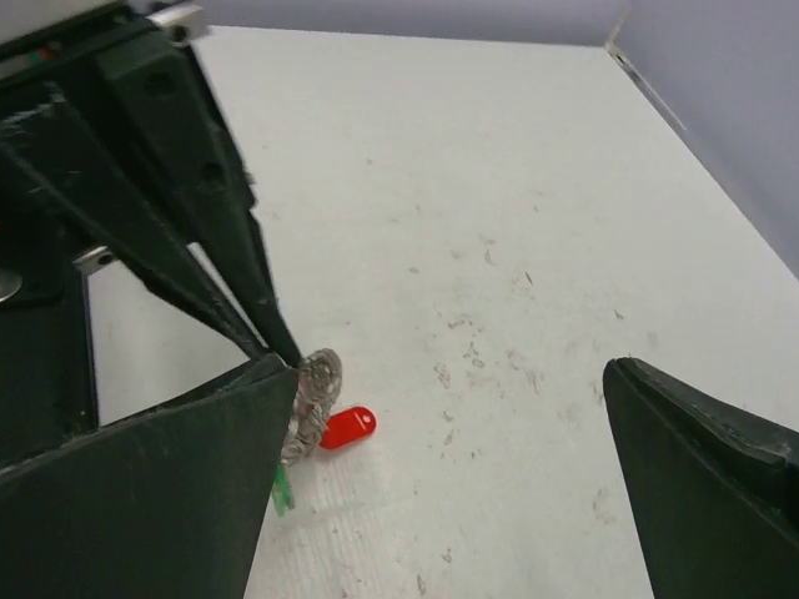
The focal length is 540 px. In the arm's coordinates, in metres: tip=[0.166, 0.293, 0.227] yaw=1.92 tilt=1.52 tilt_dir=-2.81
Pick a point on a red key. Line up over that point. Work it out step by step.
Red key: at (353, 423)
Going straight down, the gripper lands at: (350, 552)
Offset right in the image ≈ -0.008 m
Offset up in the image ≈ 0.078 m
Image right, in the arm's axes = (cos(yaw), sin(yaw)) = (cos(1.92), sin(1.92)) = (-0.342, 0.940)
Image up, in the arm's axes = (-sin(yaw), cos(yaw)) = (-0.940, -0.342)
Move = offset right × image right + offset up × image up = -0.008 × (-0.342, 0.940) + 0.078 × (-0.940, -0.342) = (-0.071, -0.034) m
New position = tip + move = (0.166, 0.293) + (-0.071, -0.034) = (0.095, 0.259) m
Distance to move = √((-0.071)² + (-0.034)²) = 0.079 m
Lined up to begin with (within 0.02 m)? 0.079 ≥ 0.02, so no
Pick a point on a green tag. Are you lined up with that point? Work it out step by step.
Green tag: at (284, 499)
Going straight down, the gripper lands at: (350, 552)
Offset right in the image ≈ -0.043 m
Offset up in the image ≈ 0.024 m
Image right, in the arm's axes = (cos(yaw), sin(yaw)) = (cos(1.92), sin(1.92)) = (-0.342, 0.940)
Image up, in the arm's axes = (-sin(yaw), cos(yaw)) = (-0.940, -0.342)
Move = offset right × image right + offset up × image up = -0.043 × (-0.342, 0.940) + 0.024 × (-0.940, -0.342) = (-0.008, -0.049) m
New position = tip + move = (0.166, 0.293) + (-0.008, -0.049) = (0.158, 0.244) m
Distance to move = √((-0.008)² + (-0.049)²) = 0.050 m
Lined up (within 0.02 m)? 0.050 ≥ 0.02, so no
